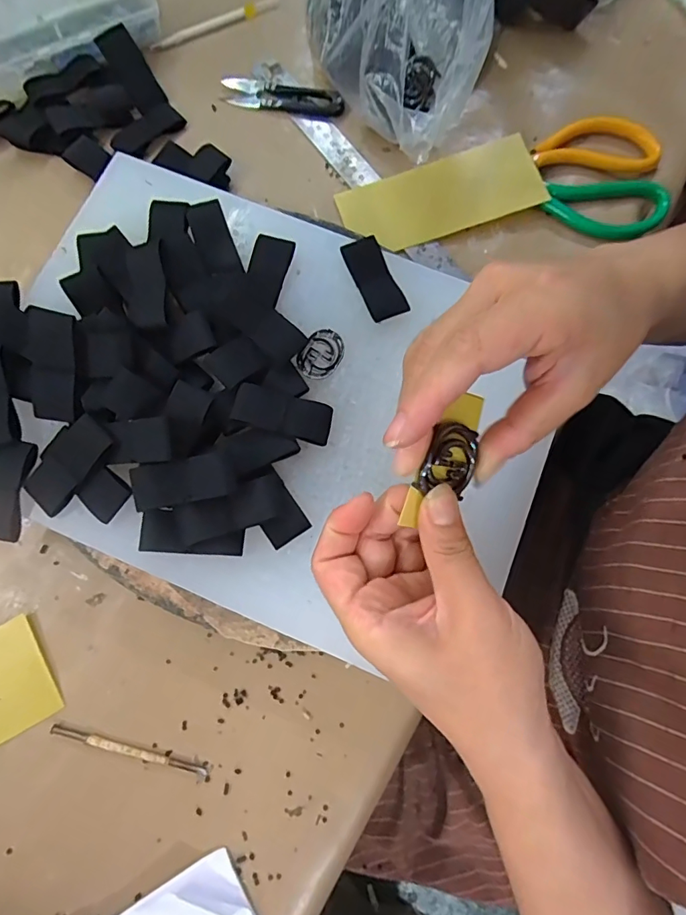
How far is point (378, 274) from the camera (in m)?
0.320
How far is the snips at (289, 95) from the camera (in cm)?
39.8
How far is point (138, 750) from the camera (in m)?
0.287
